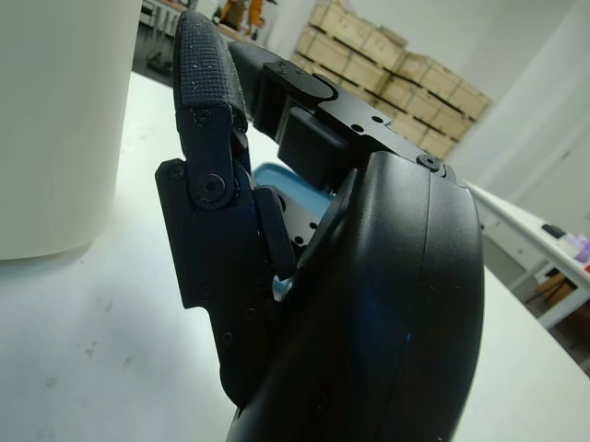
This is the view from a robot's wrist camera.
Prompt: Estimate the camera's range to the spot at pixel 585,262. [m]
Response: 1.06

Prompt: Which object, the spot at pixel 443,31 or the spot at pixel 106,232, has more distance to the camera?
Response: spot at pixel 443,31

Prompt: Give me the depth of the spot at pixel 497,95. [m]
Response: 2.68

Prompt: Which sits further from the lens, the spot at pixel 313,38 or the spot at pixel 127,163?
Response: spot at pixel 313,38

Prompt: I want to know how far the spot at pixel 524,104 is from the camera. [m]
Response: 2.66

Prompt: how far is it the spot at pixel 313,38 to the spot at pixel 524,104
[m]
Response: 2.15

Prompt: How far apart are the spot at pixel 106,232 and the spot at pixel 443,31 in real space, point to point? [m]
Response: 3.53

